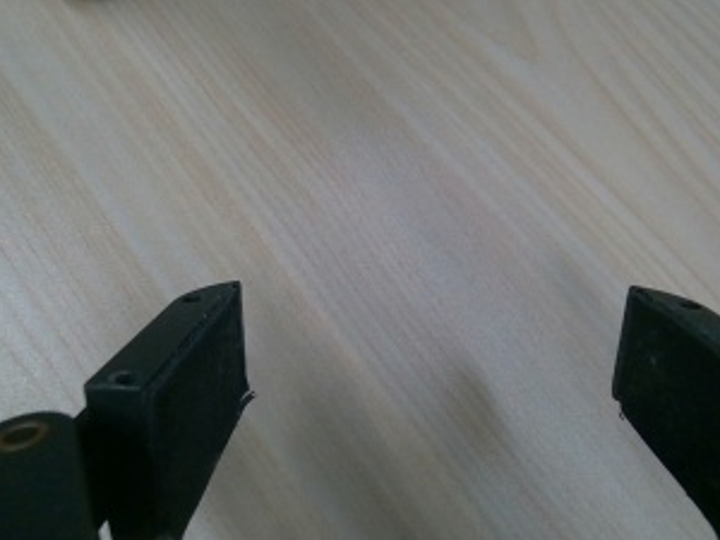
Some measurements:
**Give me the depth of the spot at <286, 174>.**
14.3 centimetres

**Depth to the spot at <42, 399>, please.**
11.9 centimetres

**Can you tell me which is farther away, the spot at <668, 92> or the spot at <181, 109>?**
The spot at <668, 92>

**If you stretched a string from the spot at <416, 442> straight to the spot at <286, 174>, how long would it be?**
7.8 centimetres

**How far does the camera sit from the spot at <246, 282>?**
13.3 centimetres

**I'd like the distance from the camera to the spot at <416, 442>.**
12.7 centimetres

